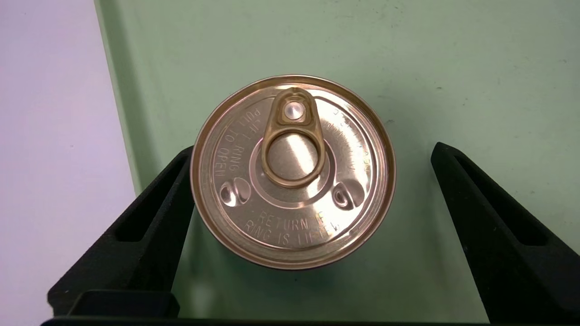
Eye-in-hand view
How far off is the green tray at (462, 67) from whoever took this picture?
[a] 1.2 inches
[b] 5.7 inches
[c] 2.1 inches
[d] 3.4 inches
b
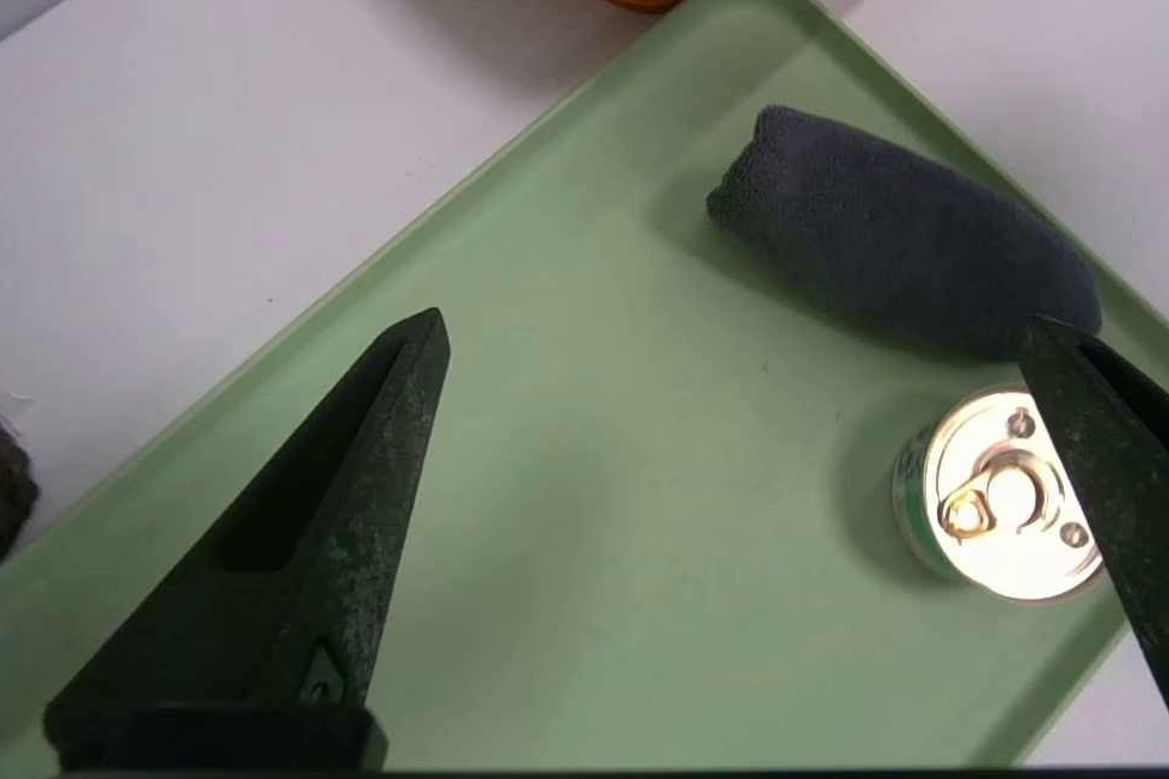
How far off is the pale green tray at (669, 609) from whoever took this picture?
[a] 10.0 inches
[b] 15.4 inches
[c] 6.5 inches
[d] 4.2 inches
a
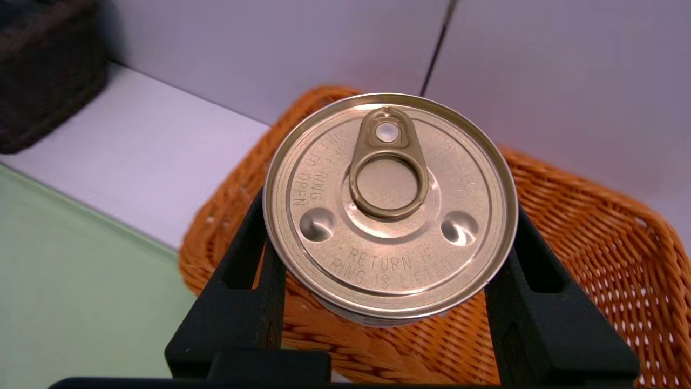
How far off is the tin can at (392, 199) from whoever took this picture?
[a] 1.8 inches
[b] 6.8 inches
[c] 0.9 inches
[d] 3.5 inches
d
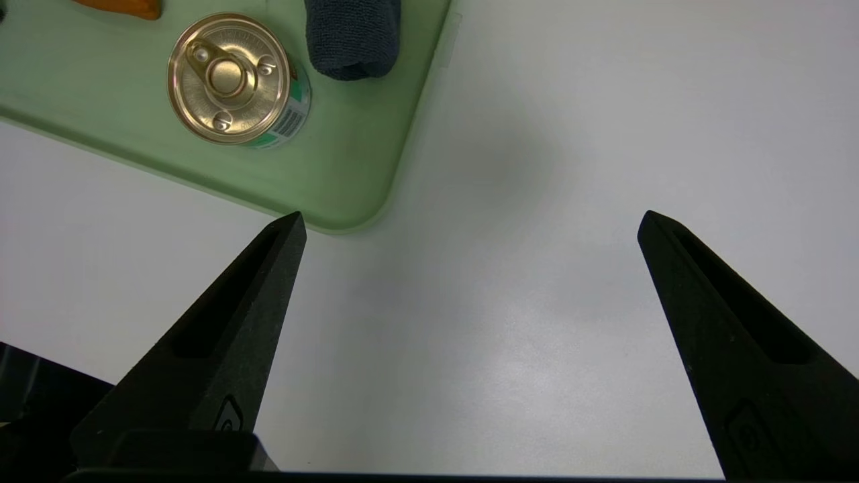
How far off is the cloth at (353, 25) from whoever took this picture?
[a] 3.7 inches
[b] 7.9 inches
b
